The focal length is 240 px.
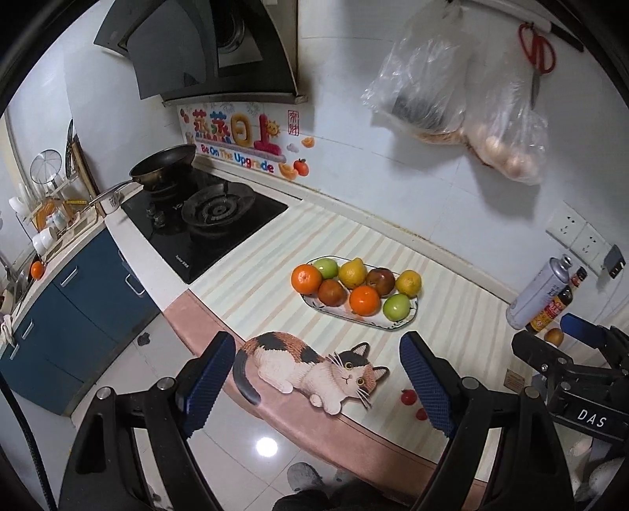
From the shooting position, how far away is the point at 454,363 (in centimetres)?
43.6

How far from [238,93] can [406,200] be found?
560mm

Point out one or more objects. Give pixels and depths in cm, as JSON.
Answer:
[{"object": "fruit plate", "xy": [393, 324], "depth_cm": 48.3}]

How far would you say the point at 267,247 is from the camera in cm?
64.3

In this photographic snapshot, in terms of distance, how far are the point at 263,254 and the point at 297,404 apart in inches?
15.20

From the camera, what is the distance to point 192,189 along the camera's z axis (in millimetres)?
850

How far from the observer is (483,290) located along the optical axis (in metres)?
0.564

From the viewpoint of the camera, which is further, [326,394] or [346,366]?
[346,366]

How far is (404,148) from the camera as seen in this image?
0.493 metres

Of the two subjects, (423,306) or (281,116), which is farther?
(281,116)

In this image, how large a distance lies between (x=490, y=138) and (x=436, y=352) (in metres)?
0.438

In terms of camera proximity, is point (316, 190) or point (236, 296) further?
point (316, 190)

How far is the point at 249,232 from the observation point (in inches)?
26.77

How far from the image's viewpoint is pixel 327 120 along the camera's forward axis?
21.93 inches

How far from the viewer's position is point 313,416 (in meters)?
0.374

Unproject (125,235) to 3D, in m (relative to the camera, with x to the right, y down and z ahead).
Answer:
(-0.701, -0.117, 0.679)

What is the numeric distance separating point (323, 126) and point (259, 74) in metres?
0.231

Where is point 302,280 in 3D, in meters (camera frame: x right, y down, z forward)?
(-0.028, 0.026, 0.488)
